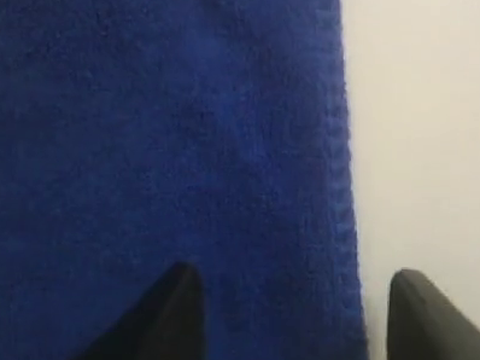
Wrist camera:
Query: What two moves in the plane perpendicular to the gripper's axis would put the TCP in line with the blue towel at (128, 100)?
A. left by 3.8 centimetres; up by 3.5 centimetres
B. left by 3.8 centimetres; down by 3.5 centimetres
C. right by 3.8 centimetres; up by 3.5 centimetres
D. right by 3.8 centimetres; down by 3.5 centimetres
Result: A
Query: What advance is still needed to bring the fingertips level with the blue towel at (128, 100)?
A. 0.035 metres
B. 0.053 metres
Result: A
